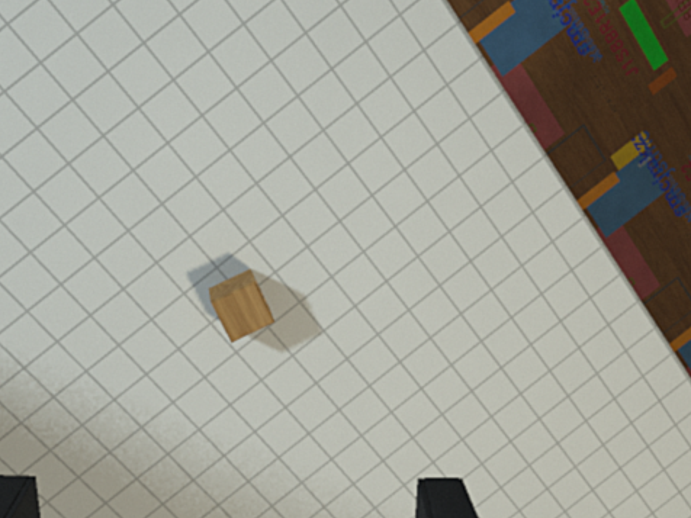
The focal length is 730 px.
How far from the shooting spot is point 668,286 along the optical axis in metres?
1.50

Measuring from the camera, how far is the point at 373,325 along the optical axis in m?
0.40

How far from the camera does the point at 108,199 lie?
35.0 cm

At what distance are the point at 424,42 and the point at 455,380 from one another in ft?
0.61

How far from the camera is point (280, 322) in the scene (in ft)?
1.27

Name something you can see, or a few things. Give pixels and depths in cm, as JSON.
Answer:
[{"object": "cube", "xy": [240, 305], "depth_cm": 35.5}]

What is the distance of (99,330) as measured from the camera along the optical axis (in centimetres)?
36.7

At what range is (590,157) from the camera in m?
1.39

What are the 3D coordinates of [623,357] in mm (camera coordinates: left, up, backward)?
(-162, -58, -441)

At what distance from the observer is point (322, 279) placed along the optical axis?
386mm

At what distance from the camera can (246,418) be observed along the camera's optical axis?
1.304 ft

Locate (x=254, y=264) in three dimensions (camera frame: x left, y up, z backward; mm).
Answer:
(47, -3, -376)

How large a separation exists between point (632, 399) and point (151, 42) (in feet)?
1.11
